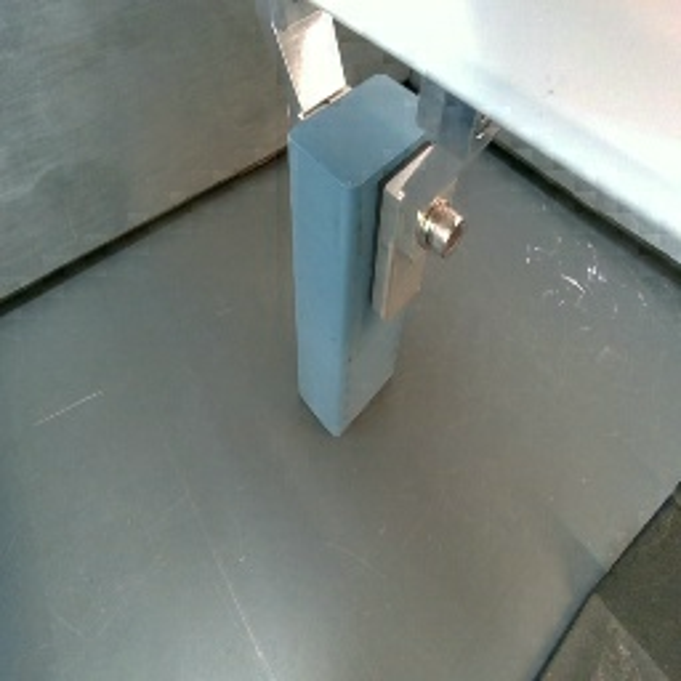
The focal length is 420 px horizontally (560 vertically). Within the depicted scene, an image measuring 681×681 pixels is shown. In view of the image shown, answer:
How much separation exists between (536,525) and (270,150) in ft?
0.750

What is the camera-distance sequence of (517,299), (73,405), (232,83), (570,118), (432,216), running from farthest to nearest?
(232,83) > (517,299) > (73,405) > (432,216) > (570,118)

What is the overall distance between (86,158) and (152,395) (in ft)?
0.381

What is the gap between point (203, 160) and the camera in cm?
26.2

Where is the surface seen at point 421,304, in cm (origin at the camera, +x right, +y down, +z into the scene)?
(4.8, -1.5, 22.3)

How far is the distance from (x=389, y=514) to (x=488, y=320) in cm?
9.7

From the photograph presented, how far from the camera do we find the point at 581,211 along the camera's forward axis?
0.849ft

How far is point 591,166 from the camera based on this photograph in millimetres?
63

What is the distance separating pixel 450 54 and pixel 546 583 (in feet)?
0.475

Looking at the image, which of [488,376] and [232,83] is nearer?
[488,376]

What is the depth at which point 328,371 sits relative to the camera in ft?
0.539

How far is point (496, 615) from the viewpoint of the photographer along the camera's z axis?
5.85 inches

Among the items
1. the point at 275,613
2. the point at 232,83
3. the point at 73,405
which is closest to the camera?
the point at 275,613

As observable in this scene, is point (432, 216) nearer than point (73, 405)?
Yes

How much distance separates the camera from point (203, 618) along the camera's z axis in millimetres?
150

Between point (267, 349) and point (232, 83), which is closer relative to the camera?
point (267, 349)

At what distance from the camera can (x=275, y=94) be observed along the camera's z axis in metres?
0.281

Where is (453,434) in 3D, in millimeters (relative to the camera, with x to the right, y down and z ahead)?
(54, 30, 184)

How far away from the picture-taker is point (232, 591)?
0.154 metres

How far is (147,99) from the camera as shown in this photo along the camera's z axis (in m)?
0.245

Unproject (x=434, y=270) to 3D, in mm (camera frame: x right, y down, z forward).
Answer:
(58, -31, 235)

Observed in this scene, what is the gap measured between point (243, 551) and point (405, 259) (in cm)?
10.4

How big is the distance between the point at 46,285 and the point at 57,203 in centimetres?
3.5
